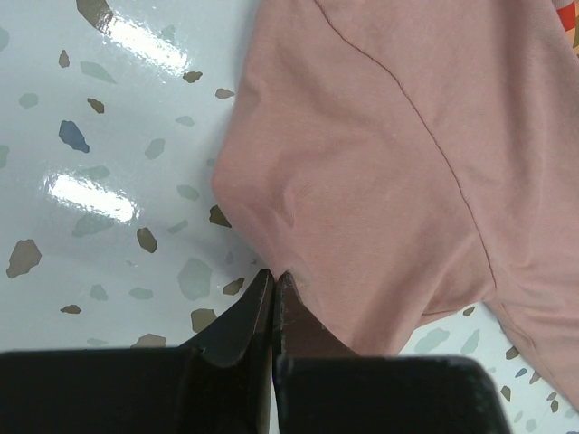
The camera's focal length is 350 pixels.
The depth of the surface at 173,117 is 168 mm.
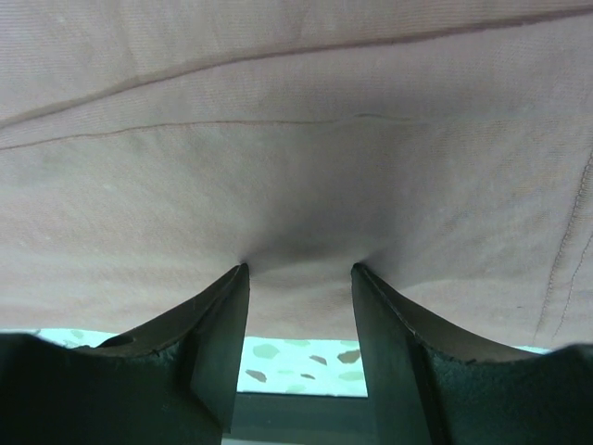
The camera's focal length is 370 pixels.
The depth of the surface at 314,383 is 245 mm.
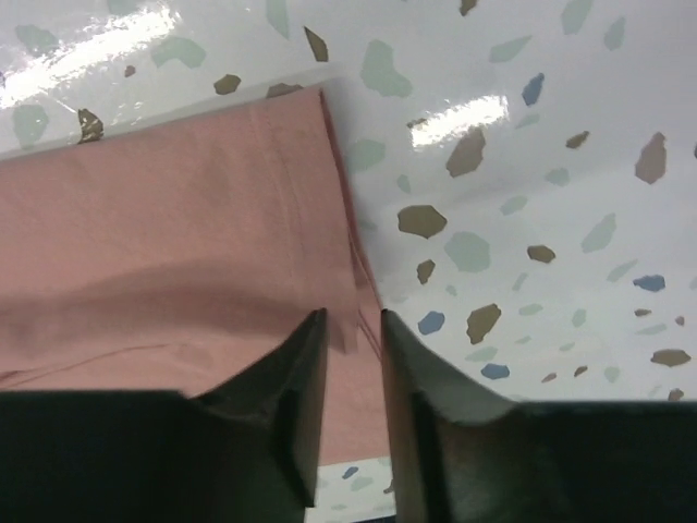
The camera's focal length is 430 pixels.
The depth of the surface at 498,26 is 146 mm.
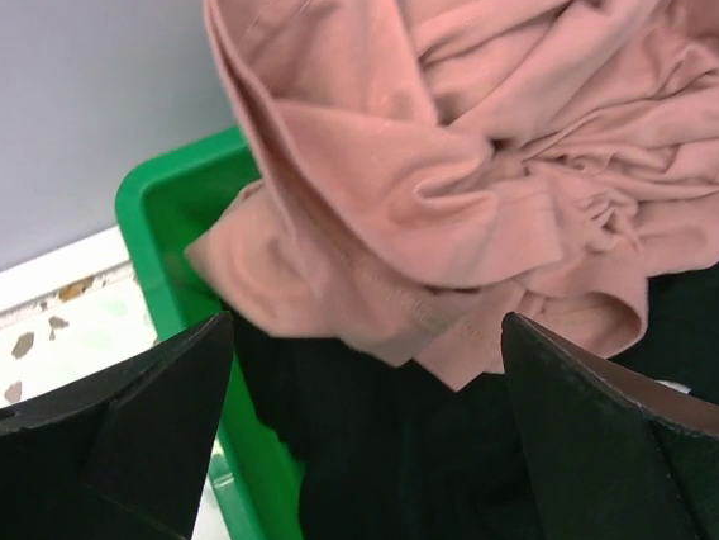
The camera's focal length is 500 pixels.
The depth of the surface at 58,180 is 207 mm.
